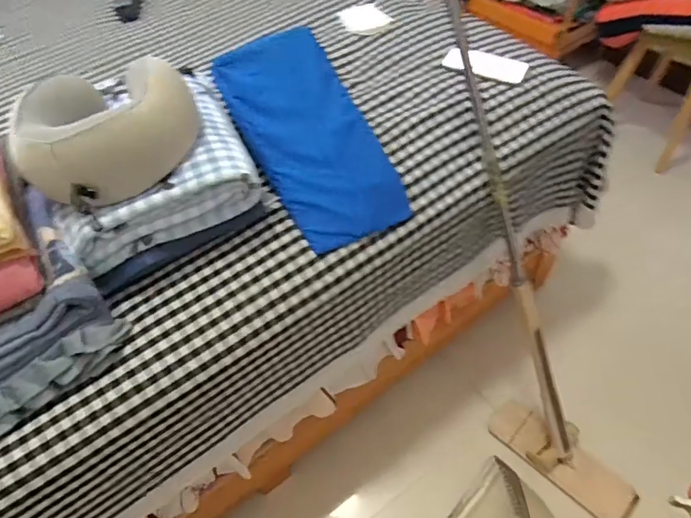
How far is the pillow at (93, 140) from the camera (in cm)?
75.6
